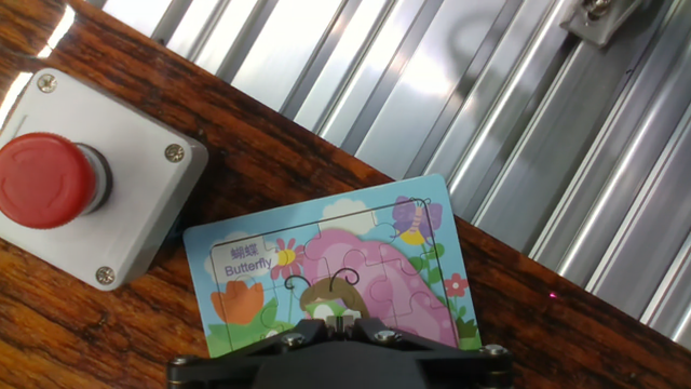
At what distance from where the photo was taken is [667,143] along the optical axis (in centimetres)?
28.6

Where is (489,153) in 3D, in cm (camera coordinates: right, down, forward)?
(8.1, -2.1, 28.1)

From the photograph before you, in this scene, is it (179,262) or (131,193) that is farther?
(179,262)

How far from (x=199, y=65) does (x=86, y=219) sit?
0.110 m

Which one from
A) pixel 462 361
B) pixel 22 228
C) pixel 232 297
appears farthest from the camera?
pixel 232 297

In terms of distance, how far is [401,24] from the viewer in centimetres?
27.7

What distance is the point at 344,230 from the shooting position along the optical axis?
0.270 m

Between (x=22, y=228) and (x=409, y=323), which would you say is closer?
(x=22, y=228)

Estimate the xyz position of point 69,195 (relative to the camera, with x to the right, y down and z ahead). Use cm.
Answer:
(-9.9, 0.2, 17.3)

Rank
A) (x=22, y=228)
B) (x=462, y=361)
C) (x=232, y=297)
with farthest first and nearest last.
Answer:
(x=232, y=297)
(x=22, y=228)
(x=462, y=361)

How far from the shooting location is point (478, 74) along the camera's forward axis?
28.0cm

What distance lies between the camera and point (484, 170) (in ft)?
0.921

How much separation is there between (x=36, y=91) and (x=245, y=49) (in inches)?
4.26

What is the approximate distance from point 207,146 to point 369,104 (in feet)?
0.307

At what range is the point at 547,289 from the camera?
0.923 feet

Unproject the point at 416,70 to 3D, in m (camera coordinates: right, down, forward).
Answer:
(0.038, -0.068, 0.278)

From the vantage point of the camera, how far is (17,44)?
264 mm

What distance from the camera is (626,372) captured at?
0.934 feet

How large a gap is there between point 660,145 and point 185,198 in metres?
0.266

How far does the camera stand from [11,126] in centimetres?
19.8

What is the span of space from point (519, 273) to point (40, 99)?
252 millimetres

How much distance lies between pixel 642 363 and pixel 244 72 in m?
0.284

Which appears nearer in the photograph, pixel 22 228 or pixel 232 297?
pixel 22 228
